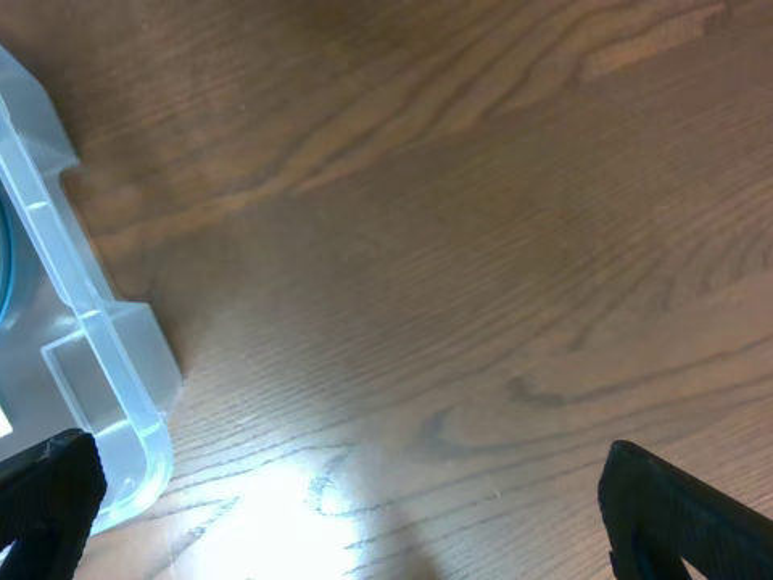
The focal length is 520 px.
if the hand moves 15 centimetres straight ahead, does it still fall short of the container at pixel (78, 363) yes
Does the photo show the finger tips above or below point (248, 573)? In the photo, the finger tips are above point (248, 573).
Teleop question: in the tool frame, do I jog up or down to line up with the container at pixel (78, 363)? Shift down.
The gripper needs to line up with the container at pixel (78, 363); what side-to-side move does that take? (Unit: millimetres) Looks like 177 millimetres left.
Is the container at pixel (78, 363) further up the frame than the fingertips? Yes.
